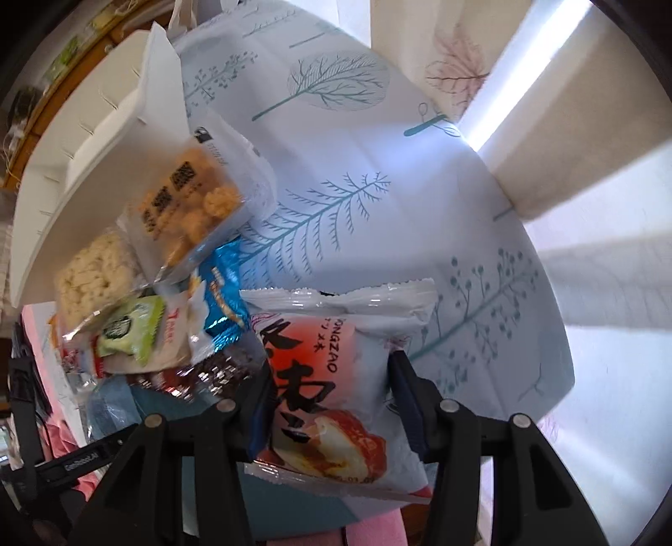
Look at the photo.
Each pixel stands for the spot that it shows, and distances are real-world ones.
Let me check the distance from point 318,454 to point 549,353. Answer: The actual distance between point 318,454 and point 549,353 is close to 17.1 cm.
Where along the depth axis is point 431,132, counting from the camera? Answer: The distance between the lens and point 431,132 is 14.6 cm.
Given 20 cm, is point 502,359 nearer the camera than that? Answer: Yes
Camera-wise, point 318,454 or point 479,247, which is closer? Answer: In the comparison between point 318,454 and point 479,247, the closer to the camera is point 318,454.
